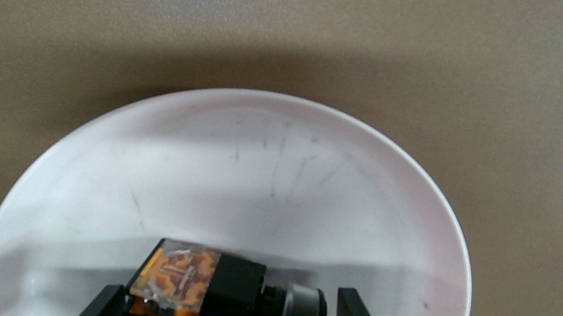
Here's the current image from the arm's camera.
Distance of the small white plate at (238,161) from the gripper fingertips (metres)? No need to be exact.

~0.07 m.

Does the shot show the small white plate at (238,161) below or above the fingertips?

Above.

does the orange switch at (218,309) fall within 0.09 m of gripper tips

Yep.

